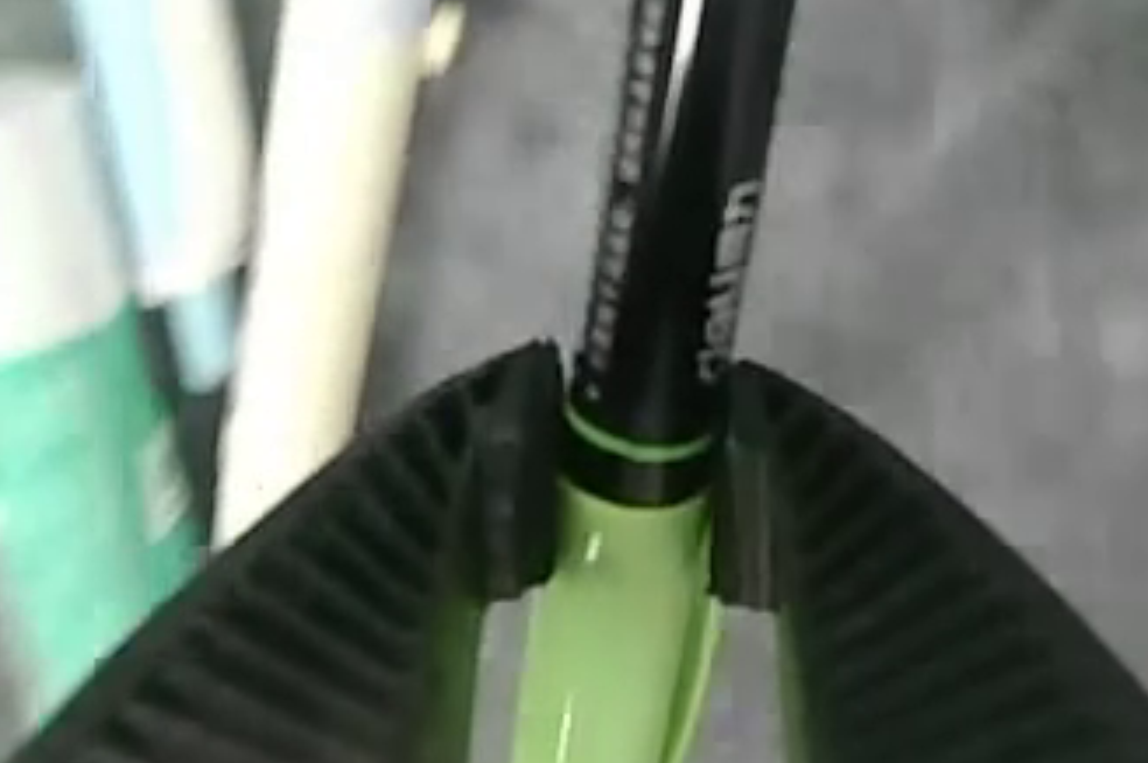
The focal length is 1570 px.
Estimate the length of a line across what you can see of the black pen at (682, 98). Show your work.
True size ~ 1.2 cm
Opposite edges: (621, 89), (776, 113)
Size in pixels = sqrt((776 - 621)**2 + (113 - 89)**2) = 157 px
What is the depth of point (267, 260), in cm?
15.5
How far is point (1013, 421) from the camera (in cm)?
17.1
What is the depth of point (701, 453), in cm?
12.9
